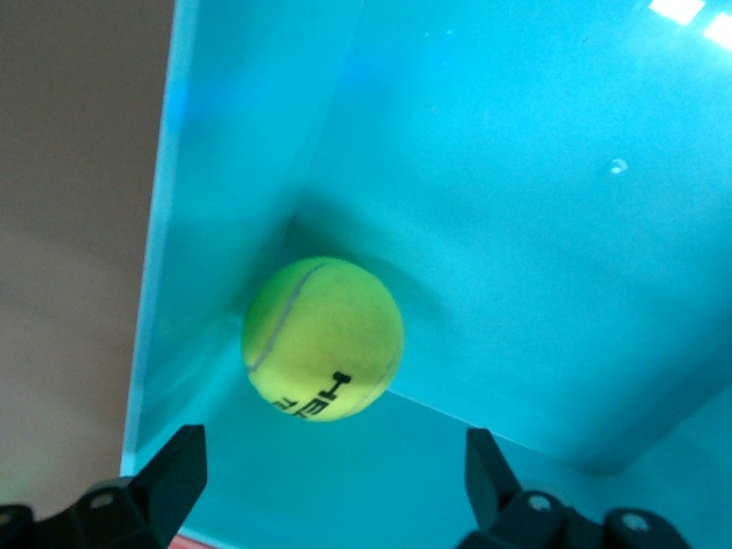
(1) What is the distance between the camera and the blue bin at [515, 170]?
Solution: 193 millimetres
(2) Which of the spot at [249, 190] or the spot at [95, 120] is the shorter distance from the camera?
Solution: The spot at [249, 190]
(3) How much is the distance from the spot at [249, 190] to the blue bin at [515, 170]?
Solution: 116 millimetres
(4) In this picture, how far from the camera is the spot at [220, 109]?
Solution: 101 millimetres
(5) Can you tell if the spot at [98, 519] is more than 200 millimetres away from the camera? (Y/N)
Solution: N
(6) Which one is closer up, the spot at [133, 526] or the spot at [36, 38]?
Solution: The spot at [133, 526]
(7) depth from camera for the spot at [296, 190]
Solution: 197 millimetres
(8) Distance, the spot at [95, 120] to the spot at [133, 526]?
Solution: 205 millimetres
